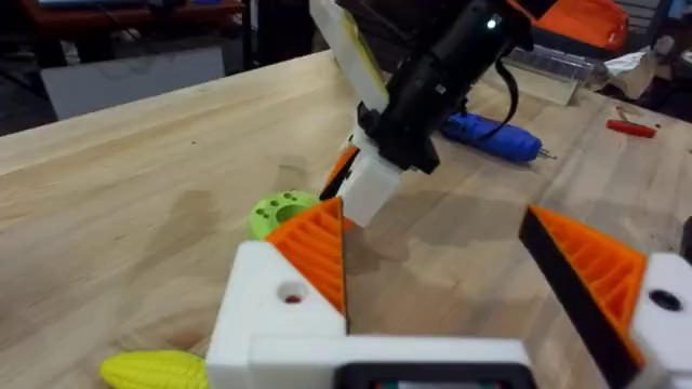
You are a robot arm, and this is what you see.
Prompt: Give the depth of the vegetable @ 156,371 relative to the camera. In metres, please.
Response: 0.255 m

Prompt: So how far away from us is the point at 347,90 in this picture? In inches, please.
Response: 28.3 in

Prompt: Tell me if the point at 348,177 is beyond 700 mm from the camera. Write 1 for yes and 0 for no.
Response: 0

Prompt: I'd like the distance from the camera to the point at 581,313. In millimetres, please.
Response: 132 mm

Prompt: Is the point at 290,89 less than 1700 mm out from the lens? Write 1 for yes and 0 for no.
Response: 1

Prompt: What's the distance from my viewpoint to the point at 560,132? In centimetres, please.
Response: 68.0 cm

